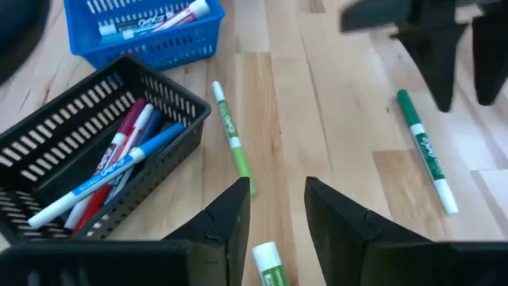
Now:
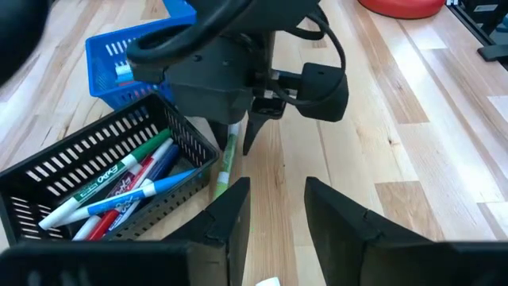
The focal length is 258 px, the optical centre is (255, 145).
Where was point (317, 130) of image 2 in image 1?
[315, 98]
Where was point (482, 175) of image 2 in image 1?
[477, 145]
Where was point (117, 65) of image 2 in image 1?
[101, 25]
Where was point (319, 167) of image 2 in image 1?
[316, 134]
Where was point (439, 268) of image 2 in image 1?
on the gripper
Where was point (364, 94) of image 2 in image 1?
[363, 62]
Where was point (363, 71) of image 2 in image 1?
[363, 38]
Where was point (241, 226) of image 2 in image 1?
on the gripper
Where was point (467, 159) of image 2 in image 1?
[462, 128]
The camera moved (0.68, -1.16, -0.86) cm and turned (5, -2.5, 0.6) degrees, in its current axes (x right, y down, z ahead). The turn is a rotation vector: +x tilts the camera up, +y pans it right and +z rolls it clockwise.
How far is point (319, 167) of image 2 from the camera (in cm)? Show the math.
Match in image 1: (316, 134)
Lens distortion: small
With the camera's turn undone = (316, 134) rotated by (-5, 2.5, -0.6) degrees = (328, 156)
Parallax in y = 156 - 167 = -11 px
Pixels from centre = 156 - 145 = 11 px
Depth = (focal length * move down - pixels from centre * move ahead) / parallax = (258 * (-1.16) - 11 * (-0.86)) / (-11) = (-299.28 - (-9.46)) / (-11) = -289.82 / (-11) = 26.3 cm
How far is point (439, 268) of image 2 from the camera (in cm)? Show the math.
Match in image 1: it moves with the camera, so can't triangulate
Depth ≈ 3.9 cm
